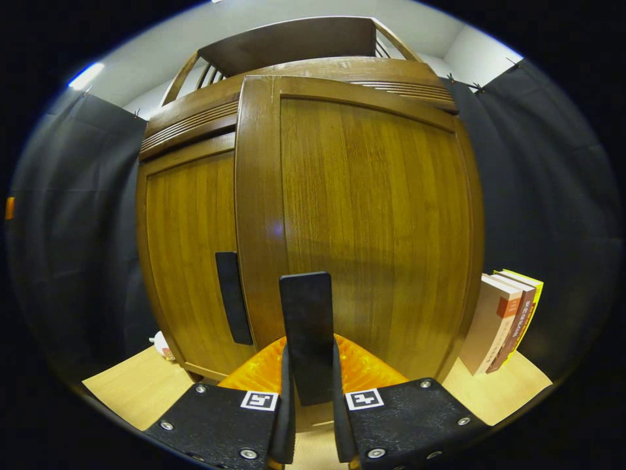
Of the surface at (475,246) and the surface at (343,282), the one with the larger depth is the surface at (475,246).
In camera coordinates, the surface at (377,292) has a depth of 19.2 centimetres.
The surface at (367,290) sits 18.9 centimetres from the camera.
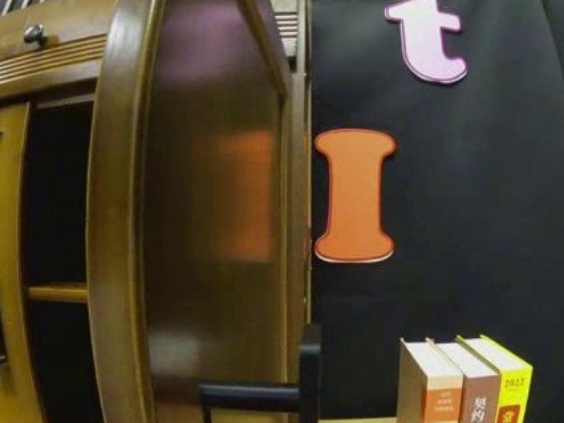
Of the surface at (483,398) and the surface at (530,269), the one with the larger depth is the surface at (530,269).
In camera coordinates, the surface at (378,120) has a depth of 85.1 centimetres.
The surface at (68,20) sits 37.9 centimetres from the camera.
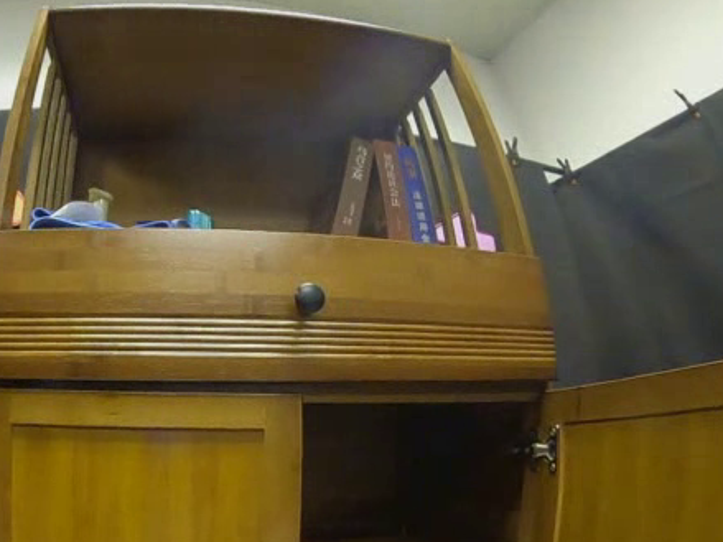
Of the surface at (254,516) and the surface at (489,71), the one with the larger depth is the surface at (489,71).
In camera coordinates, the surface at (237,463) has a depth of 40.6 centimetres.
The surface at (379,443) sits 80.7 centimetres from the camera.
